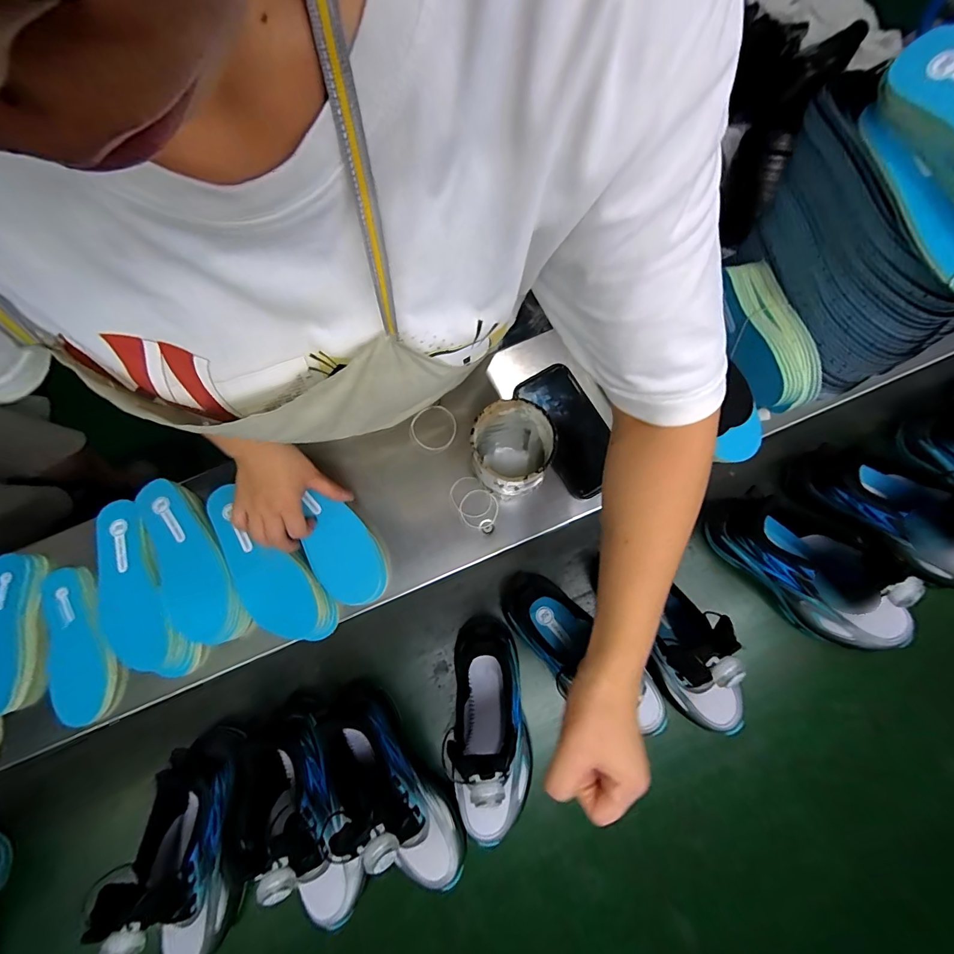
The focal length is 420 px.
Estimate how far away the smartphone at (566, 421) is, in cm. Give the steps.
Edges: (535, 374), (601, 491)
Actual size across the view ≈ 16.2 cm
Size in pixels = sqrt((601 - 535)^2 + (491 - 374)^2) = 134 px
Depth = focal length * actual size / size in pixels = 420 * 16.2 / 134 = 50.8 cm
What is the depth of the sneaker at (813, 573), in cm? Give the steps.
Edges: (702, 519), (916, 625)
Actual size across the view ≈ 25.1 cm
Size in pixels = sqrt((916 - 702)^2 + (625 - 519)^2) = 239 px
Depth = focal length * actual size / size in pixels = 420 * 25.1 / 239 = 44.1 cm
